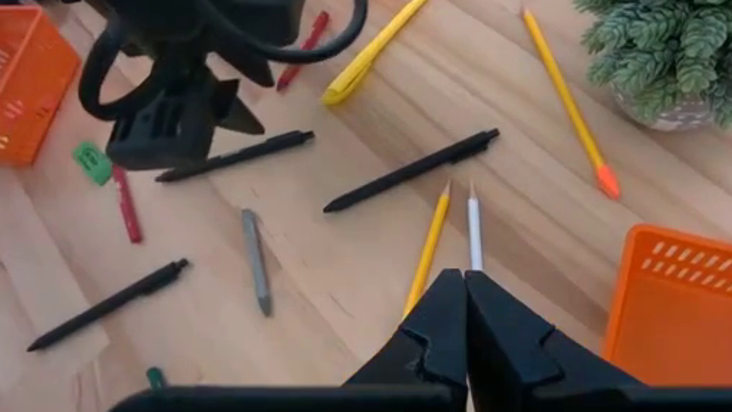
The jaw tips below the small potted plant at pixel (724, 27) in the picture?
Yes.
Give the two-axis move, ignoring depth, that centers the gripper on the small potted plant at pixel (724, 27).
Right 13.4cm, then up 5.9cm.
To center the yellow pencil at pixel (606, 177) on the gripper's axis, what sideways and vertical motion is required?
Right 11.6cm, then down 3.7cm.
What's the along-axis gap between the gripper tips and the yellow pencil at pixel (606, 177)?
21.2cm.
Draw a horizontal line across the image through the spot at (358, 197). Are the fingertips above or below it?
Below.
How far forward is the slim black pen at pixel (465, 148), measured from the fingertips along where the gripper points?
24.7cm.
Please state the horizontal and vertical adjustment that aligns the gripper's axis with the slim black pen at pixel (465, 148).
Right 2.1cm, then down 2.5cm.
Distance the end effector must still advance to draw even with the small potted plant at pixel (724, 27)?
14.3cm.
